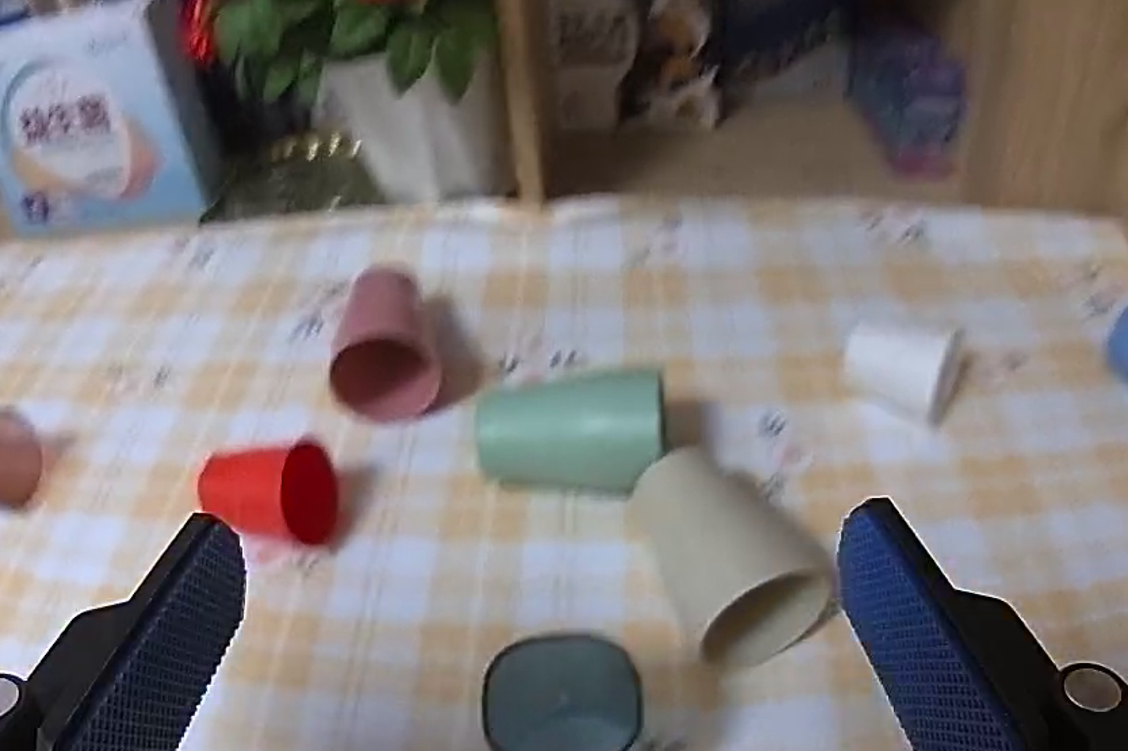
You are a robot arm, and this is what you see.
the white pot located at column 429, row 149 z distance from camera ... 69.7 cm
the green cup located at column 588, row 430 width estimate ... 6.3 cm
dist the green cup located at column 588, row 430 to the white pot located at column 429, row 149 ... 33.9 cm
the green cup located at column 588, row 430 measured length ... 10.6 cm
the translucent grey-blue cup located at column 558, row 698 vs the green cup located at column 588, row 430 nearer camera ... The translucent grey-blue cup
